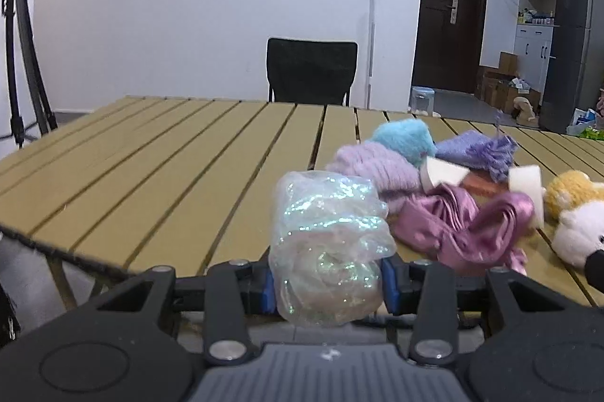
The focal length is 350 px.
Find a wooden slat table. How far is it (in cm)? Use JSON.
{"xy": [145, 167], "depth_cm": 38.6}
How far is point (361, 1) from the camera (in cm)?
171.2
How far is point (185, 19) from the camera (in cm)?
175.1
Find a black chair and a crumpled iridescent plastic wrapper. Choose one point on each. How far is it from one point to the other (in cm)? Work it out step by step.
Black chair: at (311, 78), depth ≈ 138.6 cm
Crumpled iridescent plastic wrapper: at (327, 247), depth ≈ 11.6 cm
Offset across the image ≈ 37.3 cm
Depth offset = 138.6 - 11.6 = 127.0 cm
Straight-line distance = sqrt(offset across the image^2 + depth offset^2) = sqrt(37.3^2 + 127.0^2) = 132.4 cm
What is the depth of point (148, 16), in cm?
174.1
